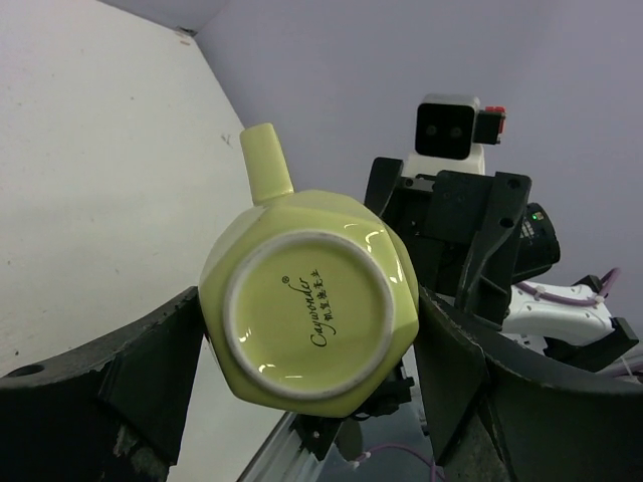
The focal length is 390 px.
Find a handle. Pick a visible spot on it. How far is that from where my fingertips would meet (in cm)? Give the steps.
Where the fingertips would meet: pixel (306, 308), depth ~ 14.8 cm
Handle: pixel (268, 176), depth ~ 14.3 cm
Ahead = object depth - fingertip depth = 14.3 - 14.8 = -0.5 cm
Right of the fingertips ~ -1.3 cm
Down from the fingertips ~ -4.9 cm
Straight-line distance = sqrt(ahead**2 + right**2 + down**2) = sqrt((-0.5)**2 + (-1.3)**2 + (-4.9)**2) = 5.1 cm
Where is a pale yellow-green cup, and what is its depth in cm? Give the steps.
Location: (308, 283)
Opposite edges: (213, 250), (416, 307)
Apparent size = sqrt((416 - 213)**2 + (307 - 250)**2) = 211 px
Real size ~ 6.4 cm
Distance from the camera = focal length * real size / apparent size = 390 * 6.4 / 211 = 11.8 cm
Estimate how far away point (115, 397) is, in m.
0.08
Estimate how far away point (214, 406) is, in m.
0.45
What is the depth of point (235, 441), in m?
0.45
